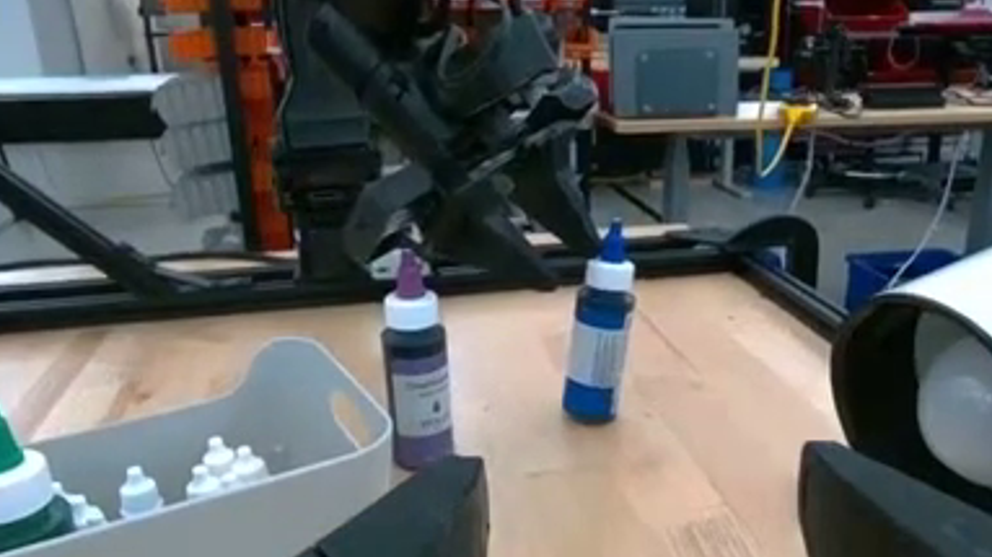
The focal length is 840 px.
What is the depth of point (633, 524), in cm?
40.8
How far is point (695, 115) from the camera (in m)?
2.103
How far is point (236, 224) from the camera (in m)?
2.534
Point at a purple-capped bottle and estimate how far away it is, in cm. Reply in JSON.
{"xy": [415, 338], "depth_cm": 43.8}
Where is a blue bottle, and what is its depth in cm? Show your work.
Pixel: (604, 304)
Edges: (586, 423), (617, 221)
Span in pixels = √((617 - 586)² + (423 - 221)²) = 204 px
Real span ≈ 12.2 cm
Distance = focal length · real span / span in pixels = 840 · 12.2 / 204 = 50.2 cm
